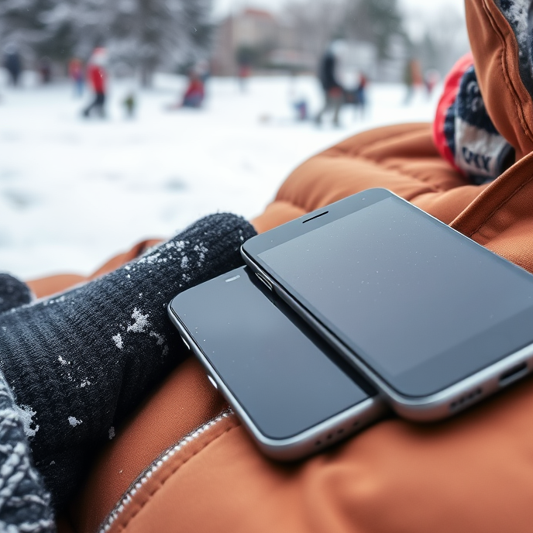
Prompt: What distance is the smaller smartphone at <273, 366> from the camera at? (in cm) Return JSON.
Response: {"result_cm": 28.4}

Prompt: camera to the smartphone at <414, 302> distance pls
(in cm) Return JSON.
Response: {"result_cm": 27.9}

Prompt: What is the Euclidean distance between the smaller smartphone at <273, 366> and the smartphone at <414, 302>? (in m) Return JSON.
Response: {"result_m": 0.063}

